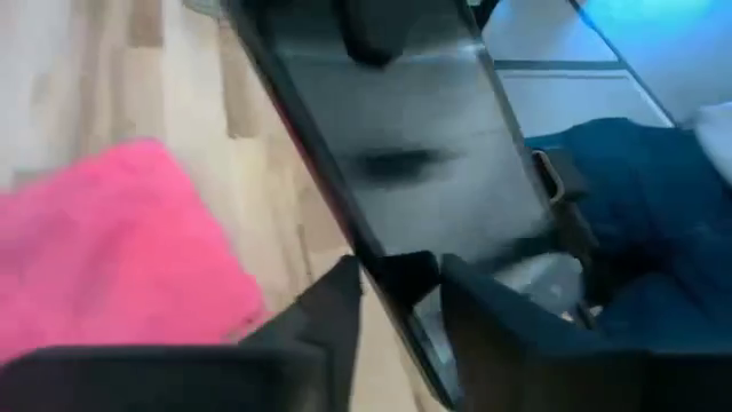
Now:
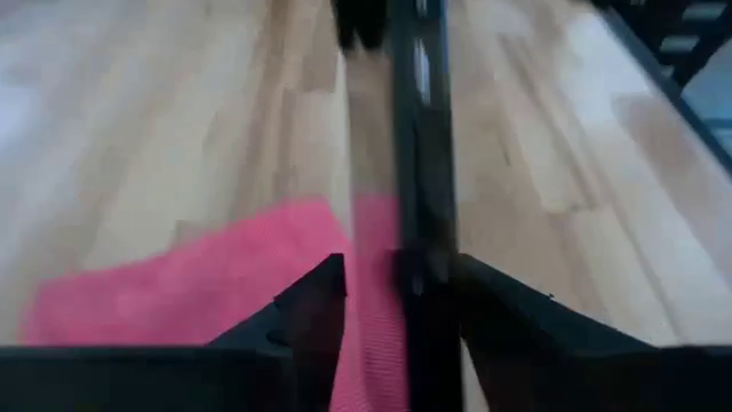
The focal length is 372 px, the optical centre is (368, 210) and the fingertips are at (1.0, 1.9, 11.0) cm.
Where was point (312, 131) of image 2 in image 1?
[146, 86]
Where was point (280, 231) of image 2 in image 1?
[121, 169]
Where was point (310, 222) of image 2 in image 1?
[147, 161]
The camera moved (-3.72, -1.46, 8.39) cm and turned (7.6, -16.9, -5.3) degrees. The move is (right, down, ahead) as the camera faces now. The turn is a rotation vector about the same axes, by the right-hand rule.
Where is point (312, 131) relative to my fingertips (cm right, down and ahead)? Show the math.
Same point in image 1: (146, 86)
Lens distortion: small, but the shift is too small to rely on once the turn is undone
Depth by eye ≈ 26.4 cm
Right of the camera = (x - centre x) · depth / focal length = (312 - 368) · 26.4 / 372 = -4.0 cm
Down from the camera = (y - centre y) · depth / focal length = (131 - 210) · 26.4 / 372 = -5.6 cm
Offset = (right, down, depth) - fingertips = (-4.0, -5.6, 26.4) - (1.0, 1.9, 11.0) = (-5.0, -7.5, 15.4) cm
Is that point where the fingertips would close? no
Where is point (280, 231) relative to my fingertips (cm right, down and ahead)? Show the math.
Same point in image 1: (121, 169)
Lens distortion: small
Corrected for the turn = (121, 169) rotated by (-7.6, 16.9, 5.3) degrees = (260, 206)
Parallax in y = 206 - 231 = -25 px
Pixels from centre = 206 - 210 = -4 px
Depth = (focal length · move down - pixels from centre · move ahead) / parallax = (372 · (-1.46) - (-4) · 8.39) / (-25) = (-543.12 - (-33.56)) / (-25) = -509.56 / (-25) = 20.4 cm
Right of the camera = (x - centre x) · depth / focal length = (280 - 368) · 20.4 / 372 = -4.8 cm
Down from the camera = (y - centre y) · depth / focal length = (231 - 210) · 20.4 / 372 = 1.2 cm
Offset = (right, down, depth) - fingertips = (-4.8, 1.2, 20.4) - (1.0, 1.9, 11.0) = (-5.8, -0.7, 9.4) cm
Is that point where the fingertips would close? no
